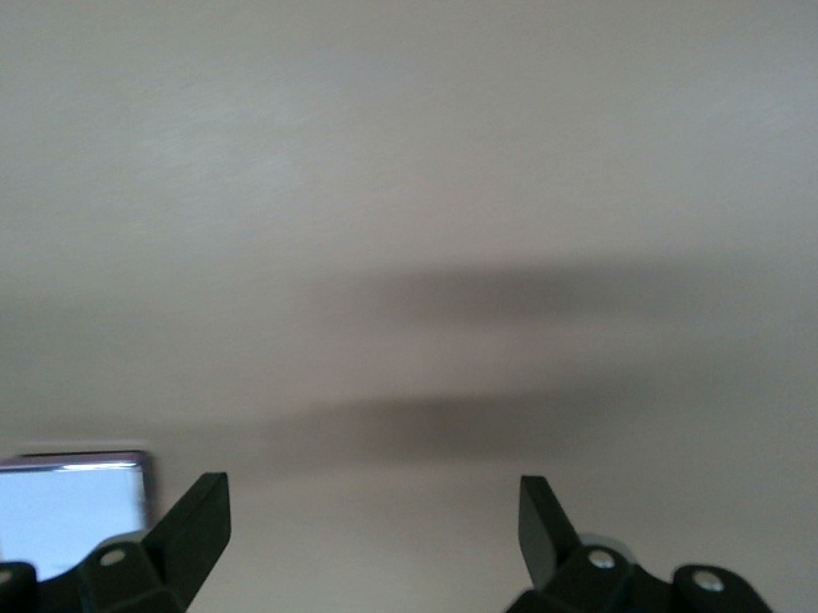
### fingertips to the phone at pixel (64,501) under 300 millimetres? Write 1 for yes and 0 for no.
1

